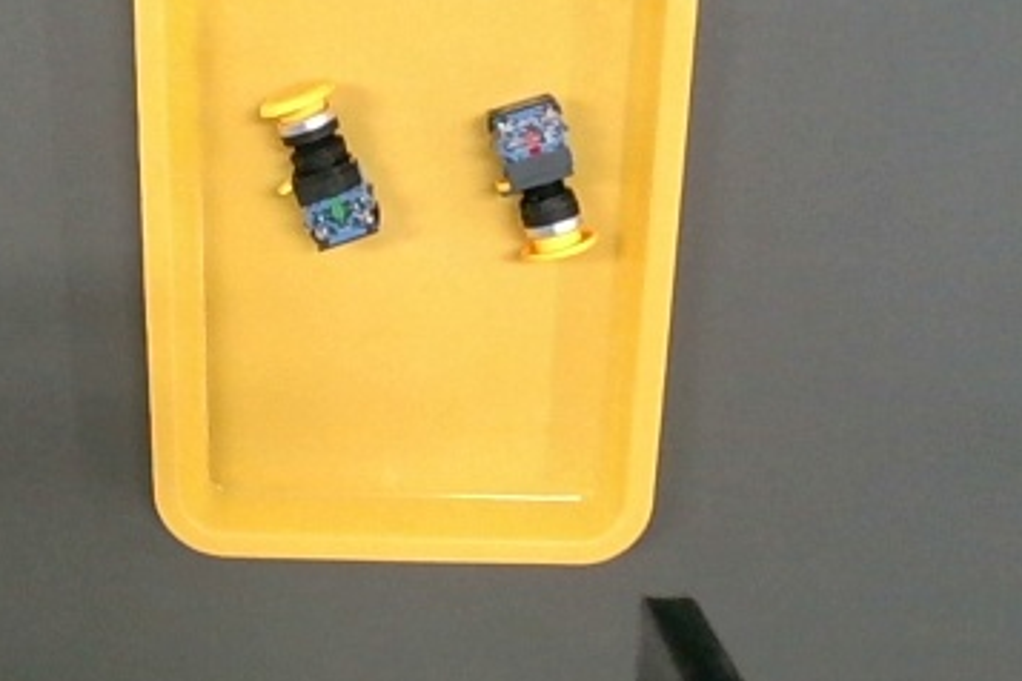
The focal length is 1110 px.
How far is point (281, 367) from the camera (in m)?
0.60
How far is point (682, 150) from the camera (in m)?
0.53
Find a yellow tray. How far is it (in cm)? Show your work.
Pixel: (416, 387)
Endpoints: (144, 233), (679, 245)
Size in pixels = √((679 − 144)² + (245 − 233)²) = 535 px
True size ≈ 26.5 cm
Depth = focal length × true size / size in pixels = 1110 × 26.5 / 535 = 55.0 cm
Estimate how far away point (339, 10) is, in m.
0.55
